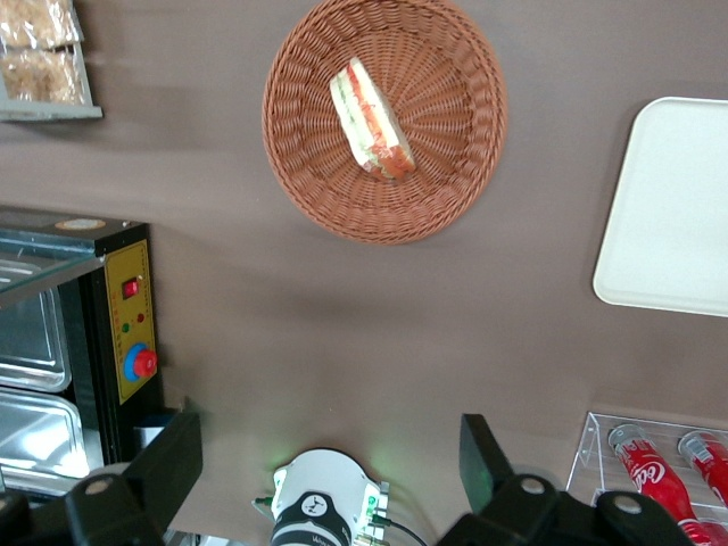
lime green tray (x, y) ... not in the image
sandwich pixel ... column 371, row 117
